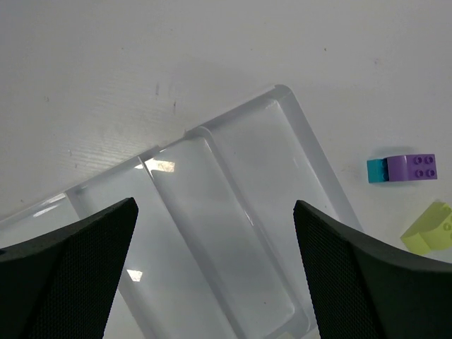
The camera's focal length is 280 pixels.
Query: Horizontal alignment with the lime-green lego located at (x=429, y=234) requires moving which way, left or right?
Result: right
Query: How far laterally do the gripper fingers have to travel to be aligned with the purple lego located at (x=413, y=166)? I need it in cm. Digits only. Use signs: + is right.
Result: 23.0
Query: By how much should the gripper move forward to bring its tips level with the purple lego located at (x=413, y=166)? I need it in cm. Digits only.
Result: 13.5
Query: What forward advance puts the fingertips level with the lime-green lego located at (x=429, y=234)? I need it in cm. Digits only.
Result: 8.6
